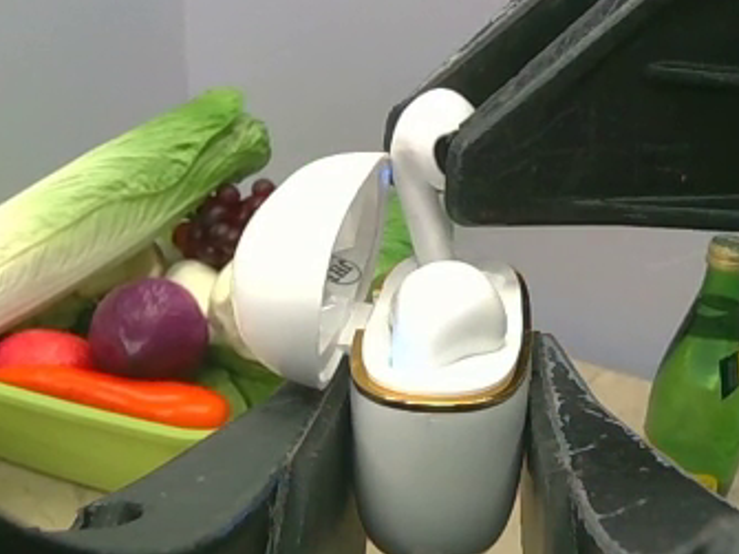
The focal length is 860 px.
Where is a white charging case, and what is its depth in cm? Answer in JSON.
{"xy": [440, 429], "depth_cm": 10.0}
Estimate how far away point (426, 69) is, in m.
0.79
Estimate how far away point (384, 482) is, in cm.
10.4
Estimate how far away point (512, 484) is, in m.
0.11
